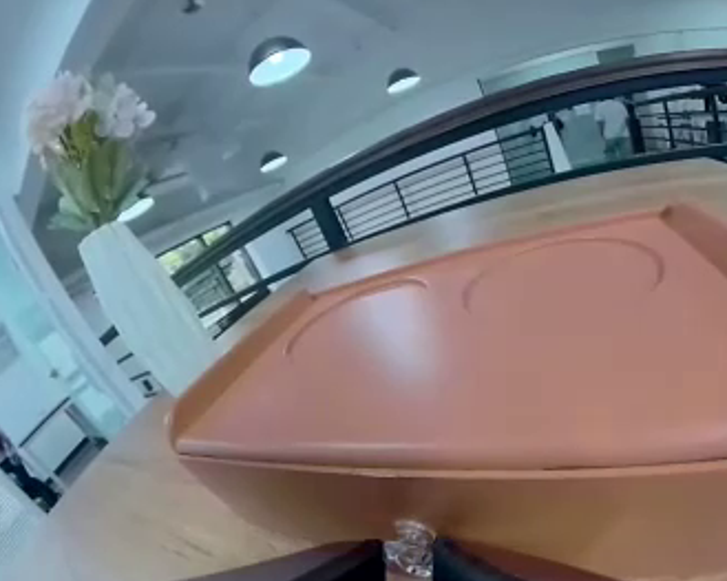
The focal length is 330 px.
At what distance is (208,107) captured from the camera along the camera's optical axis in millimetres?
5037

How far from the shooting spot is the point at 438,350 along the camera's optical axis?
12.3cm

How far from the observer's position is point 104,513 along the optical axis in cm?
26.8

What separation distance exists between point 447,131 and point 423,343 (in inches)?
32.85

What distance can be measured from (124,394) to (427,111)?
623.9 cm

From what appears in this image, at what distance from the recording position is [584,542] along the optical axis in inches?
2.86

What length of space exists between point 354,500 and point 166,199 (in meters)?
6.245

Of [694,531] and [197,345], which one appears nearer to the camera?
[694,531]

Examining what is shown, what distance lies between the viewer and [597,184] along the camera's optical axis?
1.863 ft

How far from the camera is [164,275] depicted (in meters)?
0.316

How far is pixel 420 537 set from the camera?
0.093m

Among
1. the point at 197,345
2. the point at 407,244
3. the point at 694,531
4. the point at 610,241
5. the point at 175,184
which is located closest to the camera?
the point at 694,531

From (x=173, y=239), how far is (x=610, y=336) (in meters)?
6.361

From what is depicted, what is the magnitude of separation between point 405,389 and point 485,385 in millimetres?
28

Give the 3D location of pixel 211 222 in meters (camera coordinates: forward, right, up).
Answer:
(5.834, -2.656, 1.262)

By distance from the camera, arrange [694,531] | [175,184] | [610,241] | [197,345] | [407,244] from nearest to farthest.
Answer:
[694,531]
[610,241]
[197,345]
[407,244]
[175,184]

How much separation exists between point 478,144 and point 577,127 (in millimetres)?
1898

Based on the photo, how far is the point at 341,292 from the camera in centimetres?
22.2

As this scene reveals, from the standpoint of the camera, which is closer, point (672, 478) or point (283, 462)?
point (672, 478)

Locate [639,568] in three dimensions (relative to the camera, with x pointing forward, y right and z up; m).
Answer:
(0.067, 0.098, -0.094)

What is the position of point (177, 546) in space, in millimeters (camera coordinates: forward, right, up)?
(180, -141, -173)

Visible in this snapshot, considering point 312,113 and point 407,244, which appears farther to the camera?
point 312,113

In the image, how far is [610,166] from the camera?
0.684 metres
